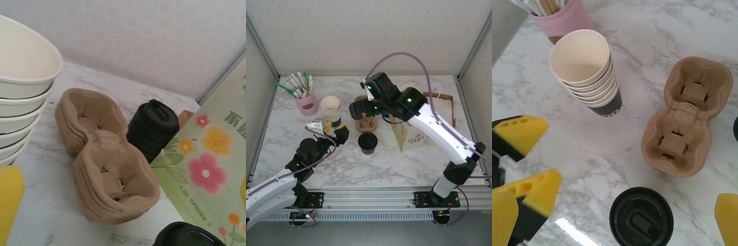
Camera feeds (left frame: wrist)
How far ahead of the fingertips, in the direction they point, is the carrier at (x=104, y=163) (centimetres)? 16.8 centimetres along the approach axis.
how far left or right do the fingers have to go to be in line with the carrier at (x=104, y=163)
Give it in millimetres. Just about 42 millimetres to the left.
